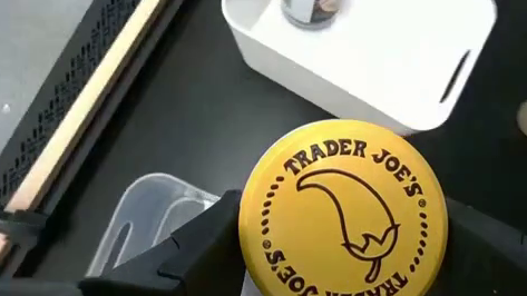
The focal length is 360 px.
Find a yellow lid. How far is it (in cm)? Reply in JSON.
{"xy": [343, 215], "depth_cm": 8.1}
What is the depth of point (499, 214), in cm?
34.6
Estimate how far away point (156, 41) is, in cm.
34.8
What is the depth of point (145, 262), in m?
0.064
